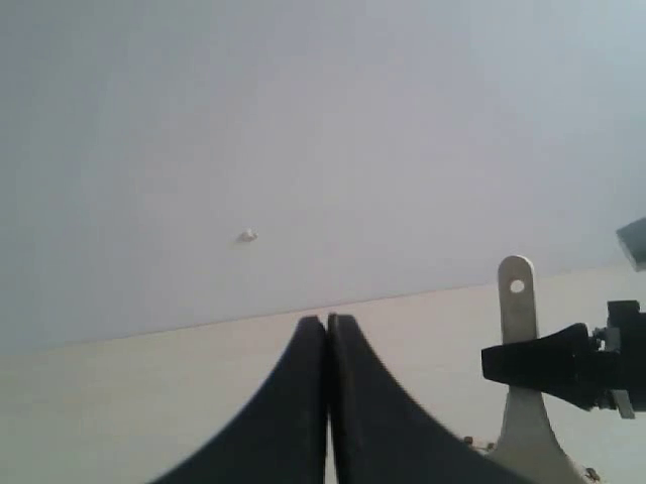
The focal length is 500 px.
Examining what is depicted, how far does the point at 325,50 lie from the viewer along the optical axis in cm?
65.4

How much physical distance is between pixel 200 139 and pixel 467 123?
38.9cm

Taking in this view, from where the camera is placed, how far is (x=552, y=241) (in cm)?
84.9

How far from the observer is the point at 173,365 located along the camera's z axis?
61.3 cm

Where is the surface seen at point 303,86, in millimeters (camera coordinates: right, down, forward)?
(-23, -177, 659)

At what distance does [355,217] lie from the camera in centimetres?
73.5

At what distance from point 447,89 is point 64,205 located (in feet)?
1.764

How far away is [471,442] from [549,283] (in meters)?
0.460

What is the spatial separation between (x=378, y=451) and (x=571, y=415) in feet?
1.722

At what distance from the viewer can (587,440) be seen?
1.526ft

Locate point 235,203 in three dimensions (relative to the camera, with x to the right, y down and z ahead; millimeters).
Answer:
(-117, -23, 681)

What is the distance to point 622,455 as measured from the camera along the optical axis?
0.444 meters

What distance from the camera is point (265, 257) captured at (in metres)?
0.716

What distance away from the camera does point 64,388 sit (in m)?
0.569

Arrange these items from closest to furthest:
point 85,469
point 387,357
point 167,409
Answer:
1. point 85,469
2. point 167,409
3. point 387,357

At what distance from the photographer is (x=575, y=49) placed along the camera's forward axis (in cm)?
75.4

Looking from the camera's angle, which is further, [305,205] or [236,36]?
[305,205]

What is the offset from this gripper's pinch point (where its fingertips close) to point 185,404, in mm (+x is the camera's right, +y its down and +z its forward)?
(-146, 166, 414)

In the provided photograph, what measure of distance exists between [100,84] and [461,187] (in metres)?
0.522

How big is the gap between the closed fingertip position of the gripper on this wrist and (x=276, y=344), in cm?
55.6

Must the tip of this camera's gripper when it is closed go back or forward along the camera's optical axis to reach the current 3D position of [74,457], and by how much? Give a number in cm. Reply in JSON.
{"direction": "forward", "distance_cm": 34.0}

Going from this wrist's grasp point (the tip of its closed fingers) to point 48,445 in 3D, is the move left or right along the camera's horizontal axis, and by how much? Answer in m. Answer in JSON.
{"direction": "left", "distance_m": 0.259}

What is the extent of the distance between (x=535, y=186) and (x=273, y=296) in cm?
45.6

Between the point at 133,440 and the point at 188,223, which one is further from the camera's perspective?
the point at 188,223

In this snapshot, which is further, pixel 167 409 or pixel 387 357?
pixel 387 357

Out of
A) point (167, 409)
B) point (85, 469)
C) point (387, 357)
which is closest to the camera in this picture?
point (85, 469)

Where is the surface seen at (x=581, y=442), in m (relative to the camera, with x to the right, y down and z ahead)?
(0.240, 0.205, 0.462)
